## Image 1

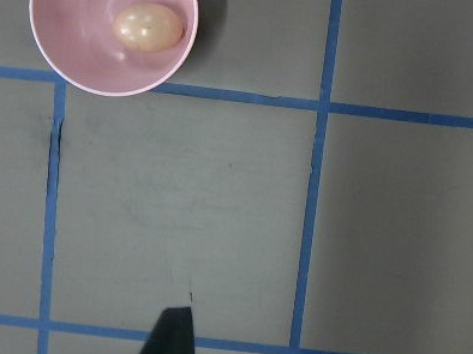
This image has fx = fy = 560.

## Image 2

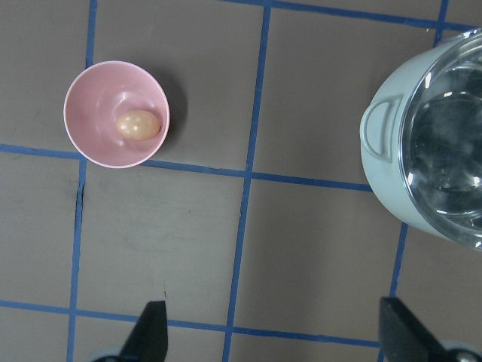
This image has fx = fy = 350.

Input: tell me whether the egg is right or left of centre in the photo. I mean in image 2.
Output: left
